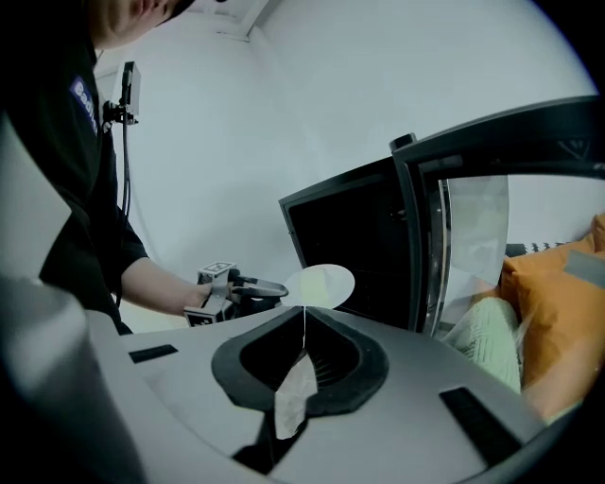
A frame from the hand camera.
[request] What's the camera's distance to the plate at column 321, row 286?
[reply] 25.6 centimetres.
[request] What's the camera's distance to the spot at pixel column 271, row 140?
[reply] 73.5 centimetres.
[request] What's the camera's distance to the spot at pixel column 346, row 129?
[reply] 60.2 centimetres.
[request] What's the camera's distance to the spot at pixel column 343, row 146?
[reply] 66.1 centimetres.
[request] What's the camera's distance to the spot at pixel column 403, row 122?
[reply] 42.2 centimetres.
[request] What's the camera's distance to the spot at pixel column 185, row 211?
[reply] 50.2 centimetres.
